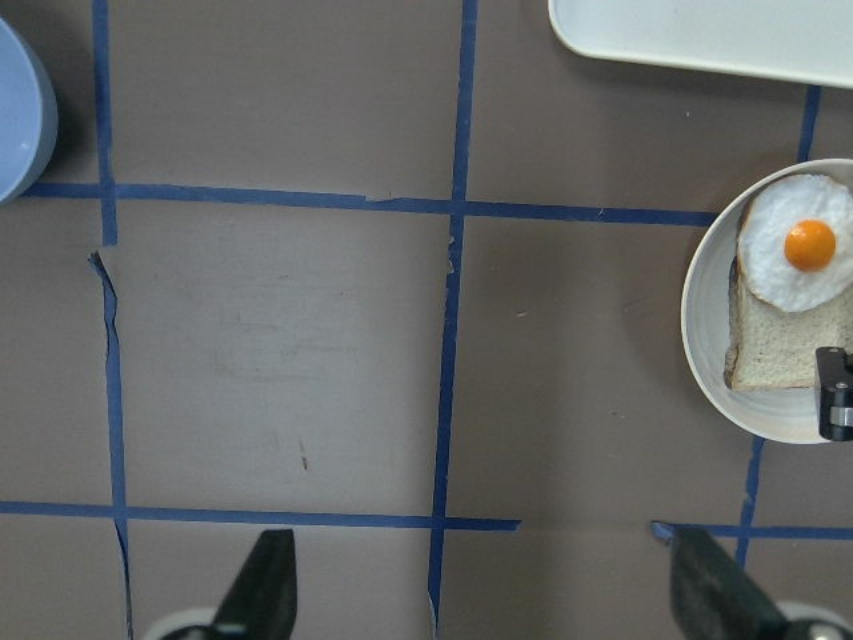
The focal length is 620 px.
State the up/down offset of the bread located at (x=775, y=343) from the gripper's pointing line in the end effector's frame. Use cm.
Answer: 1.1 up
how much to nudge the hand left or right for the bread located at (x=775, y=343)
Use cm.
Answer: 22.9 to the right
